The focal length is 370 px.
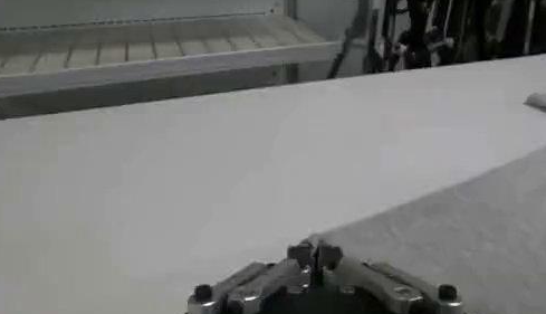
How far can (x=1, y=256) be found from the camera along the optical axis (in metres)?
0.23

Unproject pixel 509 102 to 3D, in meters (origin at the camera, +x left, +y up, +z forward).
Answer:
(-0.284, 0.066, 0.426)

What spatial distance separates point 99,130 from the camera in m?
0.38

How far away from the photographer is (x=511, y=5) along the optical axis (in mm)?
1244

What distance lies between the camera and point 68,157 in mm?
338

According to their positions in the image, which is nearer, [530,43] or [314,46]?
[314,46]

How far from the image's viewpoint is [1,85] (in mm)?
712

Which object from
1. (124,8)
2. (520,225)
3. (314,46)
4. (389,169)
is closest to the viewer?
(520,225)

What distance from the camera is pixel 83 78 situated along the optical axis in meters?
0.75

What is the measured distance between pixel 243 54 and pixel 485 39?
0.95 metres

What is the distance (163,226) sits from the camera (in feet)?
0.84

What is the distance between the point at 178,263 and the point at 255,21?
97.5cm

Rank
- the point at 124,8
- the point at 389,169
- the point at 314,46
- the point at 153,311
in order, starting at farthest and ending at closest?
the point at 124,8 → the point at 314,46 → the point at 389,169 → the point at 153,311

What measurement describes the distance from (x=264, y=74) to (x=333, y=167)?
3.190 ft

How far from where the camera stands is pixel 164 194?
0.939 ft

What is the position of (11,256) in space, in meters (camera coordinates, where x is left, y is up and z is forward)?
(0.162, -0.062, 0.235)

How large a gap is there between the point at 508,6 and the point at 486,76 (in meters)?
1.13

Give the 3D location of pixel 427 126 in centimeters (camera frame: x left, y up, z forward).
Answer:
(-16.0, 3.1, 37.5)

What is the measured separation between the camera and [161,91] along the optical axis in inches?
46.07

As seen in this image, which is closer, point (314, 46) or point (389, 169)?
point (389, 169)

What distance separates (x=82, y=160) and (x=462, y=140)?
0.35 meters

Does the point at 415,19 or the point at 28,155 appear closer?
the point at 28,155

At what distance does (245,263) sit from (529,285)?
166 millimetres
